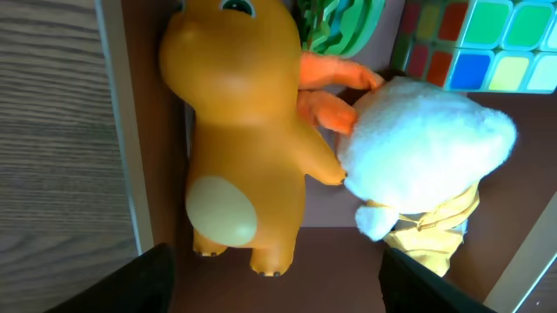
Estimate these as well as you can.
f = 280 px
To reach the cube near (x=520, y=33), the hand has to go right.
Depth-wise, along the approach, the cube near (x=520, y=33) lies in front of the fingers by 6 centimetres.
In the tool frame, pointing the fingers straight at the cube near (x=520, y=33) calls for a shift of 10 centimetres to the right and 7 centimetres up.
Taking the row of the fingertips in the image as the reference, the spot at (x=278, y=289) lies below it.
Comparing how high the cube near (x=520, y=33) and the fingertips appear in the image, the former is higher.
